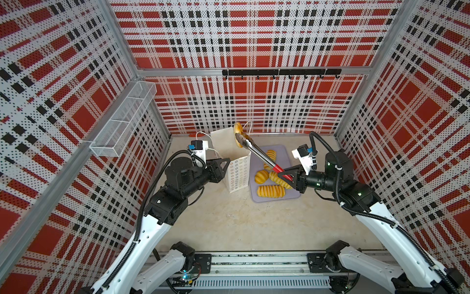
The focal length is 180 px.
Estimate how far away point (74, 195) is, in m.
0.59
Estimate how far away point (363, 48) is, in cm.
84.9
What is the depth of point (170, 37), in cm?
80.4
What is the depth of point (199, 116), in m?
1.17
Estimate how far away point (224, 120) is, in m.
1.22
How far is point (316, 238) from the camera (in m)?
0.82
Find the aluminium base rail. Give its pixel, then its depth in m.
(227, 270), 0.741 m
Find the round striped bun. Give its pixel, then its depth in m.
(261, 176), 0.975 m
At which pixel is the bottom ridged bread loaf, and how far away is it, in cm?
(264, 191), 91.9 cm
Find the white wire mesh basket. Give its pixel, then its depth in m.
(112, 140), 0.696 m
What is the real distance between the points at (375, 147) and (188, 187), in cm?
93.2
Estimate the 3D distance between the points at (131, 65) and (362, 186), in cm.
107.6
